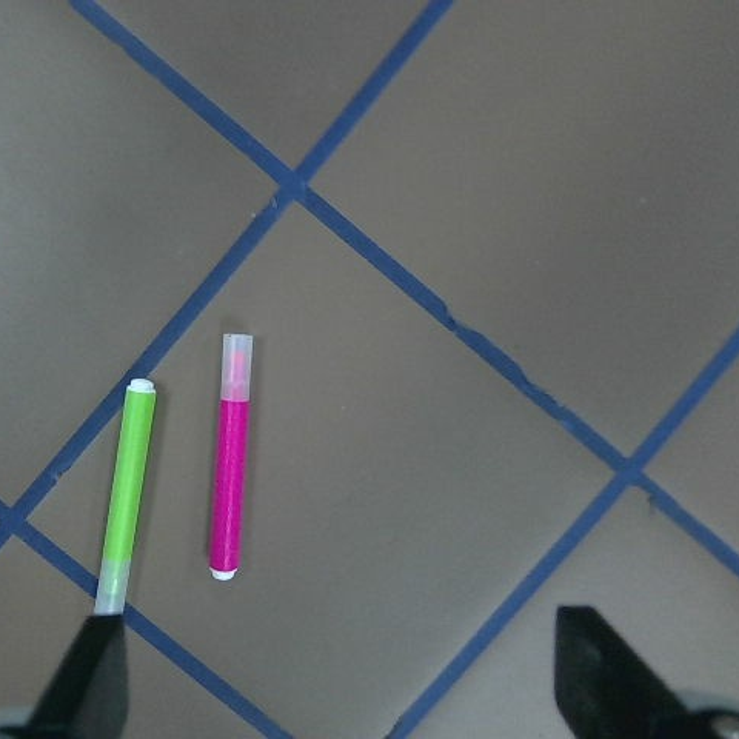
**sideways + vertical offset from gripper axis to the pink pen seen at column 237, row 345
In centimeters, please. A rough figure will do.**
4 cm left and 5 cm up

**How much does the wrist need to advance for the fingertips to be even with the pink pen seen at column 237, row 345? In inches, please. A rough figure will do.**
roughly 9 in

